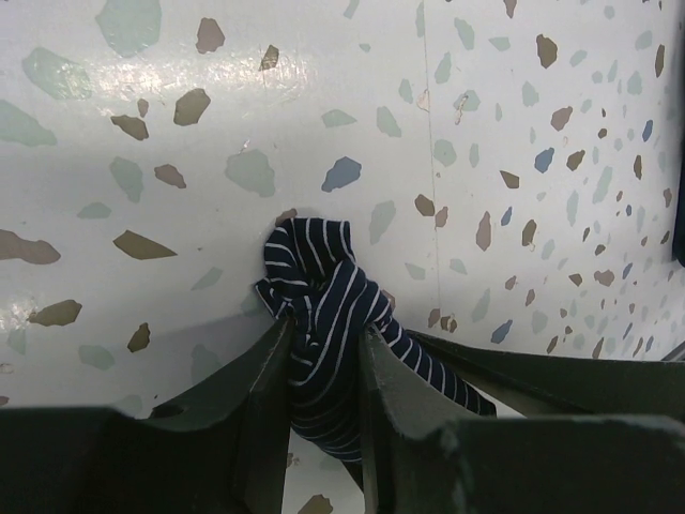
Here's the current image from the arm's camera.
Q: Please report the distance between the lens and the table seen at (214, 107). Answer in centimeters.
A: 13.7 cm.
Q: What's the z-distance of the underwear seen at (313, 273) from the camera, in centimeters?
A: Looks like 15.7 cm.
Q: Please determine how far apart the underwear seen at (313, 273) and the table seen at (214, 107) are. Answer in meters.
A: Best guess: 0.067 m.
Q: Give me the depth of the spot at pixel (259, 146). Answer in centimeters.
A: Roughly 14.8 cm from the viewpoint.
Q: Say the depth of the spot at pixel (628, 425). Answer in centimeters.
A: The camera is 3.3 cm from the spot at pixel (628, 425).
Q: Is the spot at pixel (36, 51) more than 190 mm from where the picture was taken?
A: No.
